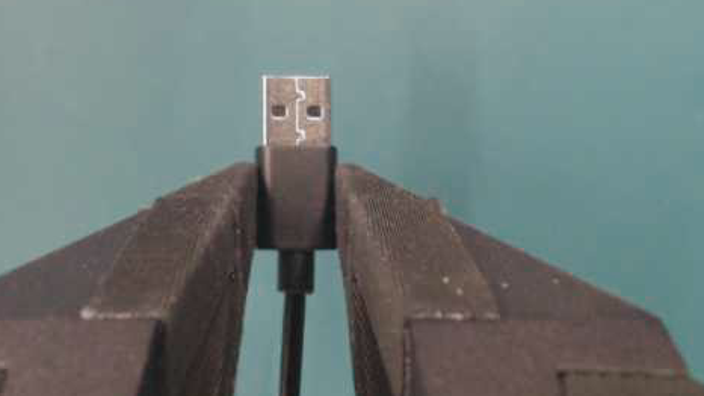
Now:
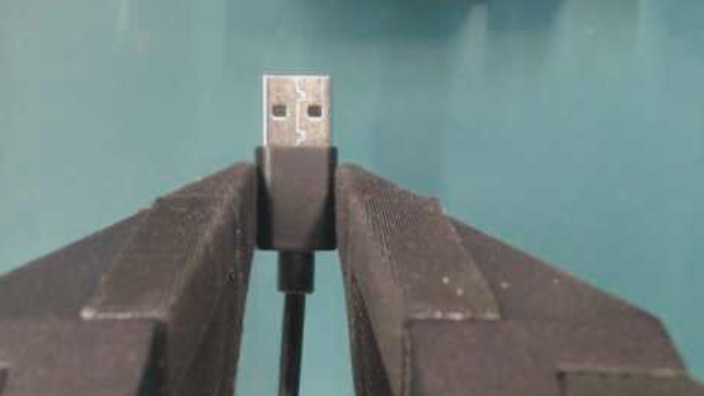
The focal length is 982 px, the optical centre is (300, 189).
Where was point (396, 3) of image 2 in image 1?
out of view
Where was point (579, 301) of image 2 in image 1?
on the gripper
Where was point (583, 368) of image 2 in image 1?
on the gripper
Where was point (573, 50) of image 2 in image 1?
out of view
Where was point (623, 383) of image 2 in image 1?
on the gripper
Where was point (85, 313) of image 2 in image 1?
on the gripper
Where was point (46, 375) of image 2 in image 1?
on the gripper
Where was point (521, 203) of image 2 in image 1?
[497, 31]
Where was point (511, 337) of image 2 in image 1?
on the gripper
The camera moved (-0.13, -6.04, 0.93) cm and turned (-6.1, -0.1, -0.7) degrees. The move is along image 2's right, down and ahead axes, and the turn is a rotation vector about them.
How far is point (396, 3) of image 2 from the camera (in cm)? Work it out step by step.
Match in image 1: out of view, so can't triangulate
Estimated depth ≈ 20.1 cm
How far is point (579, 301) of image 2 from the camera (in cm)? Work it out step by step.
Match in image 1: it moves with the camera, so can't triangulate
Estimated depth ≈ 8.8 cm
